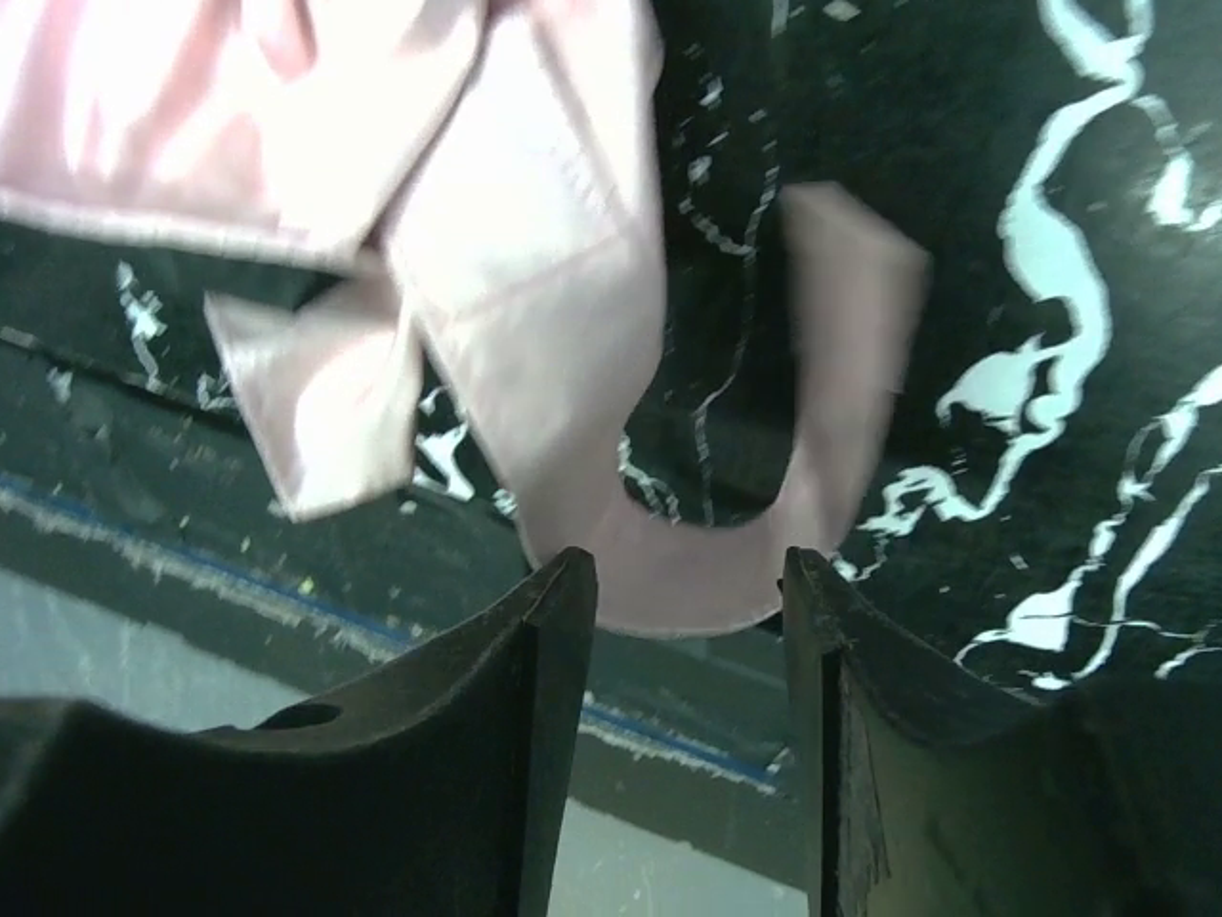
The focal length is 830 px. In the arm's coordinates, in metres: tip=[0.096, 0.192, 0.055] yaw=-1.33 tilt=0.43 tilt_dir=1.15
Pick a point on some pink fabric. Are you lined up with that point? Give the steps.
Pink fabric: pixel (401, 142)
Going straight down, the gripper lands at: (755, 438)
Offset right in the image ≈ -0.046 m
Offset up in the image ≈ 0.068 m
Image right, in the arm's axes = (cos(yaw), sin(yaw)) = (cos(-1.33), sin(-1.33)) = (0.238, -0.971)
Image up, in the arm's axes = (-sin(yaw), cos(yaw)) = (0.971, 0.238)
Move = offset right × image right + offset up × image up = -0.046 × (0.238, -0.971) + 0.068 × (0.971, 0.238) = (0.055, 0.061) m
Goal = tip + move = (0.096, 0.192) + (0.055, 0.061) = (0.151, 0.253) m
Length of the move = √(0.055² + 0.061²) = 0.082 m
Lined up (within 0.02 m)? 0.082 ≥ 0.02, so no
